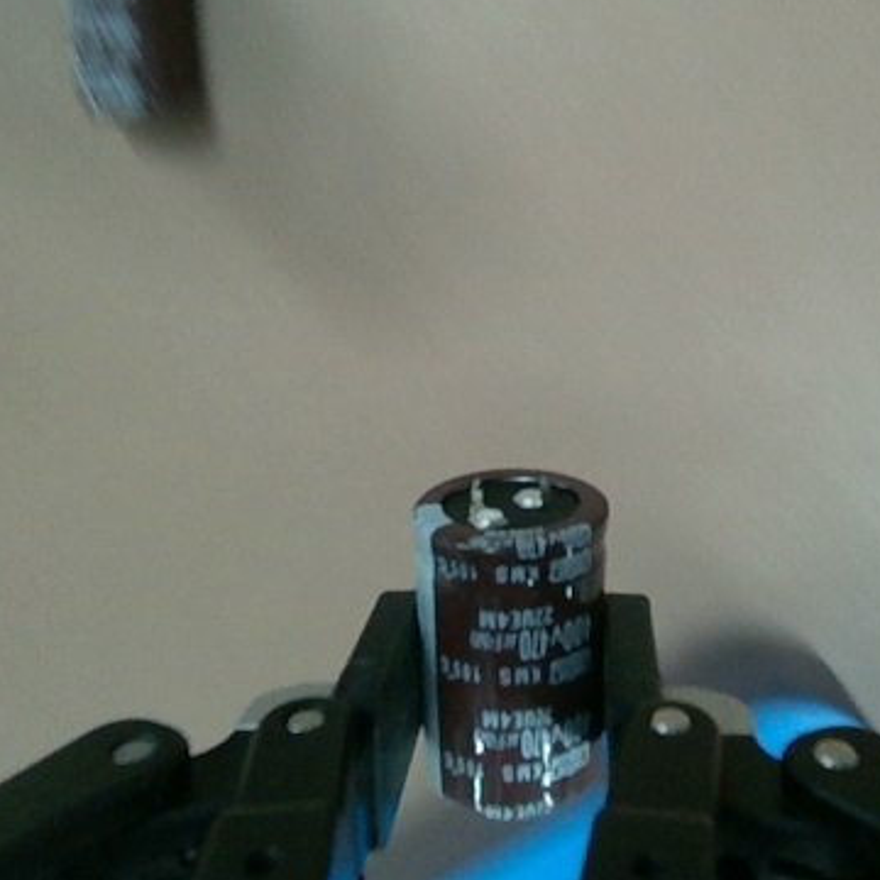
Prompt: Planning a pinch grasp: is the glossy maroon cylindrical capacitor narrower than the 4.1 centimeters finger gap?
A: No
B: Yes
Response: B

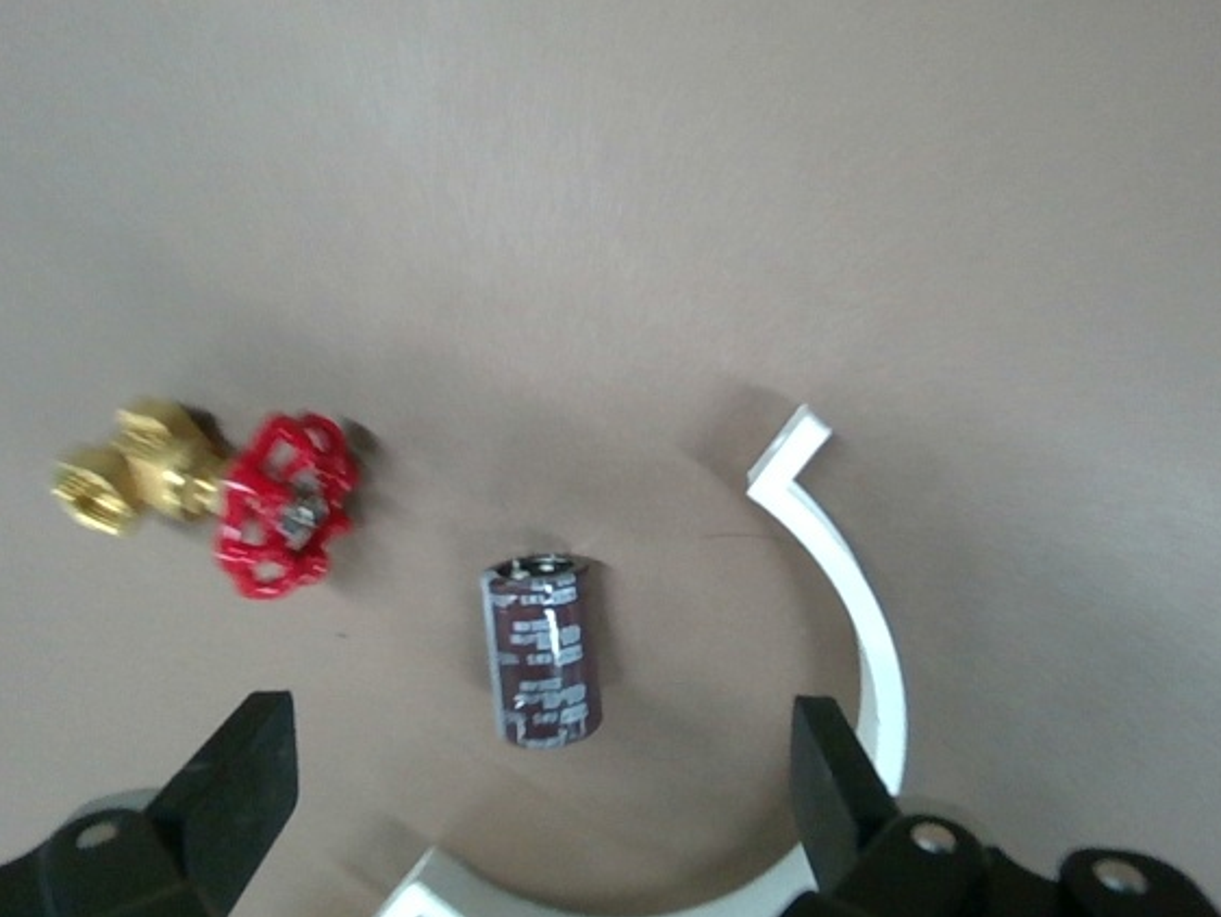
Prompt: Planning a pinch grasp: is the capacitor narrower than the 6.8 centimeters finger gap?
A: Yes
B: No
Response: A

